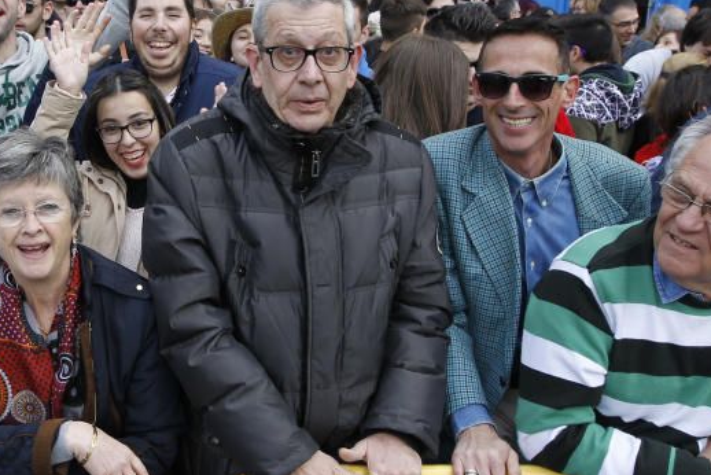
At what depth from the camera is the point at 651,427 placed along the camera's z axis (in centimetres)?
237

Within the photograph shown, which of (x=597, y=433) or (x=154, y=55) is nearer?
(x=597, y=433)

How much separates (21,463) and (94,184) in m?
1.16

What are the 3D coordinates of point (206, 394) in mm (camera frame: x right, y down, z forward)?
(-360, 380, 2185)

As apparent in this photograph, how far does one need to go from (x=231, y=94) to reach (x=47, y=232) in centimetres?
61

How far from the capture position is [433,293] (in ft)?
8.14

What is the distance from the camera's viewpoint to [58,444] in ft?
7.22

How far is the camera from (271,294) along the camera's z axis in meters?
2.28

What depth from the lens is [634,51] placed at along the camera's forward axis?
8574mm

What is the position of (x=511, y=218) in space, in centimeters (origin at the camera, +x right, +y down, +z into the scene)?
(44, -5, 268)

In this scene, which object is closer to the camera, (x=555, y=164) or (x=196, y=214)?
(x=196, y=214)

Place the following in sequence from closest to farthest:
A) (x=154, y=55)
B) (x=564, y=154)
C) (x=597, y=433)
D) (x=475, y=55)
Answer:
(x=597, y=433), (x=564, y=154), (x=154, y=55), (x=475, y=55)

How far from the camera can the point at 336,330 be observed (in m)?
2.31

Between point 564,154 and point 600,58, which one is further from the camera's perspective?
point 600,58

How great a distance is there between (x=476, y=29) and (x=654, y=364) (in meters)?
2.98

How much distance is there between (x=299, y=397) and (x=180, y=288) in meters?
0.41

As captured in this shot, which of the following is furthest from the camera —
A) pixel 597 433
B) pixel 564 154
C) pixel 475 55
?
pixel 475 55

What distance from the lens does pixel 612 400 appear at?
236cm

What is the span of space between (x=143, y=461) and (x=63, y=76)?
1.69 m

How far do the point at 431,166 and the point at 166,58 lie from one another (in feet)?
6.39

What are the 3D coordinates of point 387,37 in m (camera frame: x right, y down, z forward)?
(0.21, -1.39, 6.54)

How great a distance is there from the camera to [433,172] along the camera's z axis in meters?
2.56

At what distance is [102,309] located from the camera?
2407 mm
